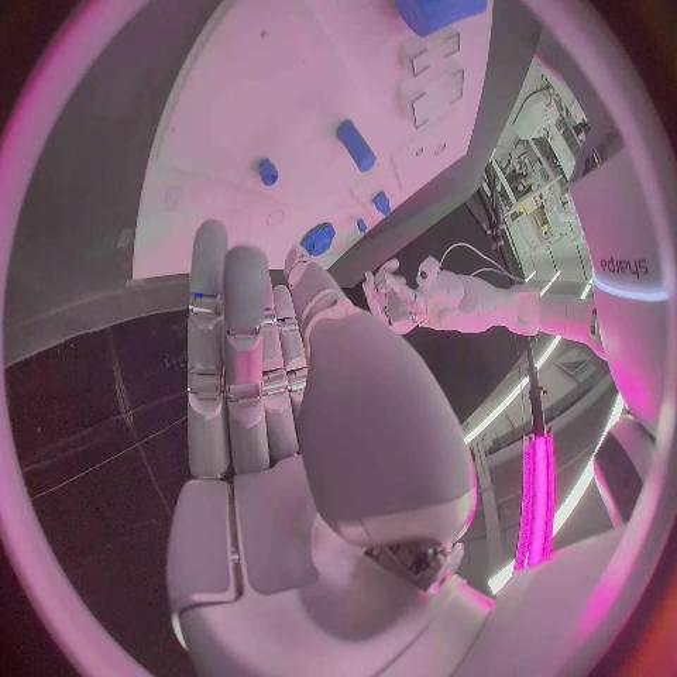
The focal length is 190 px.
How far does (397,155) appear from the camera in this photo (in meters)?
0.198

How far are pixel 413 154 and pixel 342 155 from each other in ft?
0.394

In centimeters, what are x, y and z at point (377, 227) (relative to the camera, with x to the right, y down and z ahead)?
(10.3, -20.1, 39.9)

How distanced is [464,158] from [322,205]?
0.336 m

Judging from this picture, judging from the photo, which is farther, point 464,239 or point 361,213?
point 464,239

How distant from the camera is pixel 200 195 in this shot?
11.9 centimetres

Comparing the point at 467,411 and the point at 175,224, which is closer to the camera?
the point at 175,224

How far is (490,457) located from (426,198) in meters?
3.055

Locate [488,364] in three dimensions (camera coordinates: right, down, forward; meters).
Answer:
(0.887, 0.121, 0.857)

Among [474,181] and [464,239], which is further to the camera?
[464,239]

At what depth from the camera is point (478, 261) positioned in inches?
24.78

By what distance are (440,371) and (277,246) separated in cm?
98.7

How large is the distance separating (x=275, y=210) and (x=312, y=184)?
4.8 cm

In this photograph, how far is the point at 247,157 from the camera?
117mm

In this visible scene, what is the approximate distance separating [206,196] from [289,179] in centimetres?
8.1

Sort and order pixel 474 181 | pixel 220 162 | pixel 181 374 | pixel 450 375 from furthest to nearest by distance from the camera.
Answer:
1. pixel 450 375
2. pixel 181 374
3. pixel 474 181
4. pixel 220 162

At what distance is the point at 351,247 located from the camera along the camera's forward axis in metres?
0.427

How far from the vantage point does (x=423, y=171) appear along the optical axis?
257mm

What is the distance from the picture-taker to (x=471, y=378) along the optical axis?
35.40 inches

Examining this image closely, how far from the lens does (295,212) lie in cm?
21.4

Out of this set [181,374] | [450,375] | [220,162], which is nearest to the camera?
[220,162]

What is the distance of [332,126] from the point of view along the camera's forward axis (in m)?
0.129

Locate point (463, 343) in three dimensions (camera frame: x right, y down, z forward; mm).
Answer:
(698, 23, 870)
